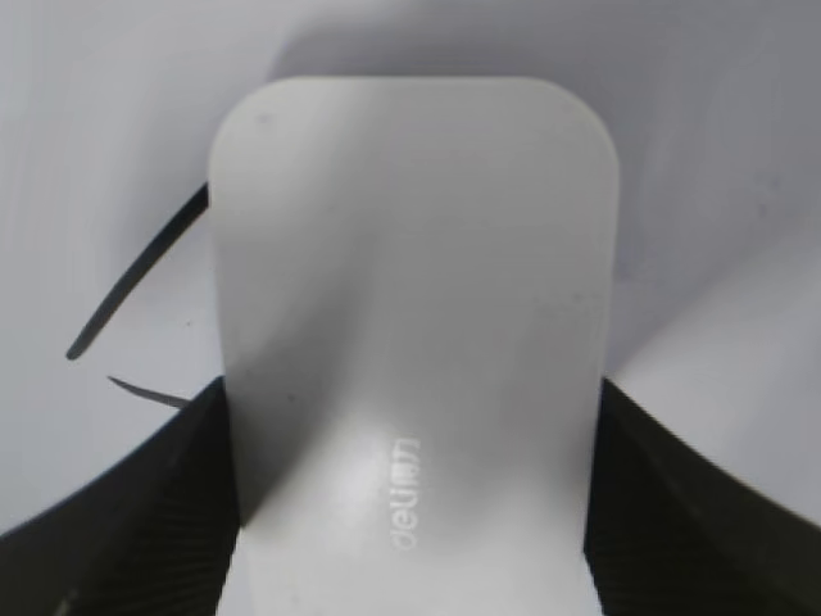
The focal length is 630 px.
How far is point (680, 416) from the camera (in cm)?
14.9
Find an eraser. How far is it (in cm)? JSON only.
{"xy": [411, 322], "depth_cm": 9.8}
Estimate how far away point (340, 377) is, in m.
0.101
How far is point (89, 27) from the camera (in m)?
0.130
